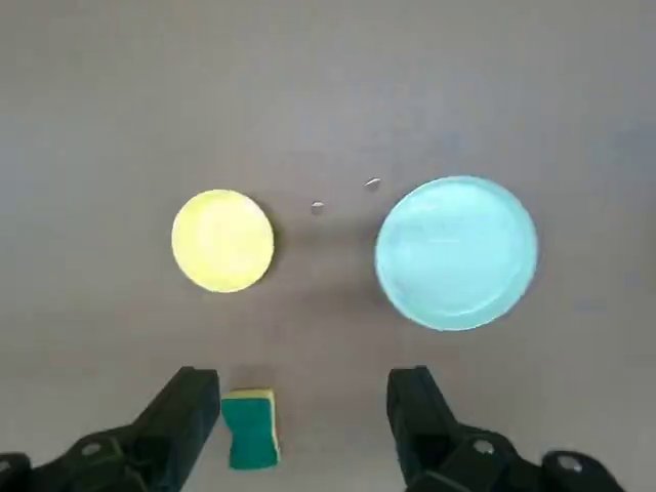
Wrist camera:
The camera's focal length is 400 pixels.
Exceeds 10 centimetres in width: the sponge? Write 1 for yes and 0 for no.
0

Width of the mint IKEA plate please. Answer in centimetres. Tell me briefly.
About 18.7 centimetres across.

How long is it, the sponge? Answer in centimetres. Tell me briefly.
Best guess, 10.9 centimetres.

Checking: how far is the sponge from my camera right now? Answer in centimetres. Tell me briefly.
51.6 centimetres.

How far into the scene is the mint IKEA plate, counting from the camera? Answer in centimetres. Tell me briefly.
About 47.6 centimetres.

How far away from the viewer does the small yellow dish sit? Answer in centimetres. Tell me briefly.
About 49.2 centimetres.

